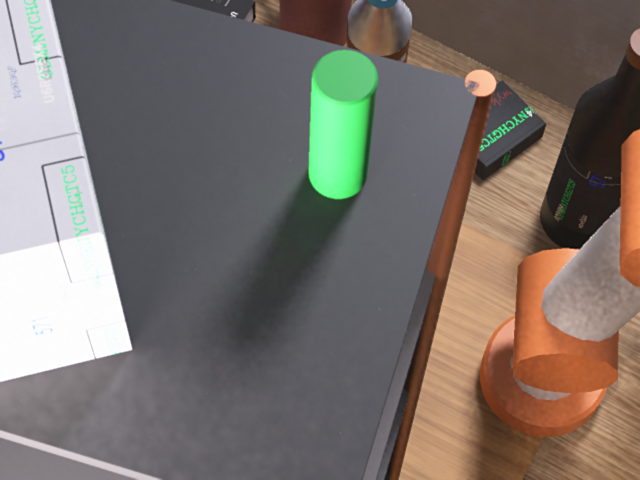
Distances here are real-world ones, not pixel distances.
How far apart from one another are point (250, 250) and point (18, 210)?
0.416ft

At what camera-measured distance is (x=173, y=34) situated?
0.610 meters

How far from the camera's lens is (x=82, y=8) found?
61.4cm

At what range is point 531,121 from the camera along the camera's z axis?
1413mm

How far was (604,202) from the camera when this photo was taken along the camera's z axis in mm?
1288

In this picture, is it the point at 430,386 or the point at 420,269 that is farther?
the point at 430,386

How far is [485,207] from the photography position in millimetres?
1401

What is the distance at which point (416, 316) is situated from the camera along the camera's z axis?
2.457 ft

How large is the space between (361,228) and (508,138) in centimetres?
85.6

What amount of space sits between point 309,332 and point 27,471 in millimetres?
225

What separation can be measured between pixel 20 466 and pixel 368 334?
242 mm

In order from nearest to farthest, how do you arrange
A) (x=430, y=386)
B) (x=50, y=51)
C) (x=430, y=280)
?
(x=50, y=51) < (x=430, y=280) < (x=430, y=386)

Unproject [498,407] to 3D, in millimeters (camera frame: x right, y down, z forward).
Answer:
(160, 150, 1282)

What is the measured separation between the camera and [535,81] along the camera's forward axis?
1.632 meters

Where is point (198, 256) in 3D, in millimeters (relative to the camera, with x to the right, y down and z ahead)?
(-48, 7, 563)

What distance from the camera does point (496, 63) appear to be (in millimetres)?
1645

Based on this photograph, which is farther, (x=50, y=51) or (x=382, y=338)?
(x=382, y=338)
